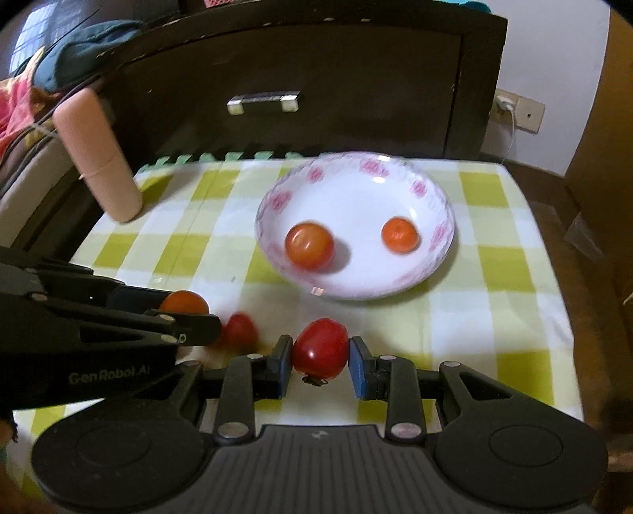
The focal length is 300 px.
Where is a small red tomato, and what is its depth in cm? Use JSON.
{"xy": [321, 348], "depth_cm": 13.1}
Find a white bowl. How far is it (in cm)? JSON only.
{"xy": [350, 193], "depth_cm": 30.8}
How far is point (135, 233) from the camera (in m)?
0.322
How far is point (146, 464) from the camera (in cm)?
4.0
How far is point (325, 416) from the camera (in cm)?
19.7
